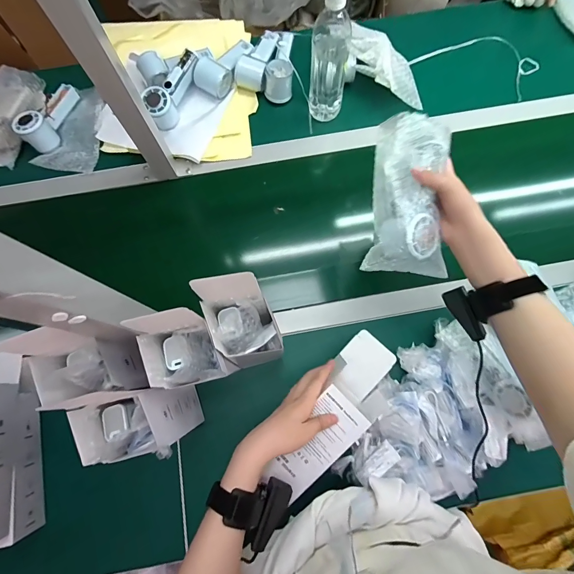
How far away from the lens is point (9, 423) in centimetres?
44.6

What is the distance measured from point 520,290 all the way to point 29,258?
0.45 m

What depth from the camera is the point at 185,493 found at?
502 mm

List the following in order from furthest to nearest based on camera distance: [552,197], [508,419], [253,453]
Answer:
[552,197] > [508,419] > [253,453]

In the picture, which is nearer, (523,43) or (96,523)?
(96,523)

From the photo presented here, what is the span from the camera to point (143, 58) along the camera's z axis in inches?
25.30

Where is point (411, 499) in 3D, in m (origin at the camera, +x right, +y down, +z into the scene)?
(0.154, 0.263, 0.402)

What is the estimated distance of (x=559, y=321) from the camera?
1.109 ft

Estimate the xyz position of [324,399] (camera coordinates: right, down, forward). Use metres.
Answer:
(0.049, 0.148, 0.429)

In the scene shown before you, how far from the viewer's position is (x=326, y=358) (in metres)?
0.58

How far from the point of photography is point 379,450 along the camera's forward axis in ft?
1.60

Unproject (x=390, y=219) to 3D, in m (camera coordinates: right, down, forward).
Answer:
(0.130, -0.085, 0.410)

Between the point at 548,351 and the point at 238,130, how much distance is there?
0.62 meters

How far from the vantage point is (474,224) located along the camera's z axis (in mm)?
392

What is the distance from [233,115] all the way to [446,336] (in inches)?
22.76

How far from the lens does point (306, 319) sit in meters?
0.56

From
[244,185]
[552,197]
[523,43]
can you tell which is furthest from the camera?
[552,197]

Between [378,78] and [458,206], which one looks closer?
[458,206]

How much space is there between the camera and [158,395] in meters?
0.40

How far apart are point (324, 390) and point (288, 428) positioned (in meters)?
0.07

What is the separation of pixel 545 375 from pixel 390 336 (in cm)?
23.8

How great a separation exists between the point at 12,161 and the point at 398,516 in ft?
2.96

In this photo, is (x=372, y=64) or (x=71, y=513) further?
(x=372, y=64)
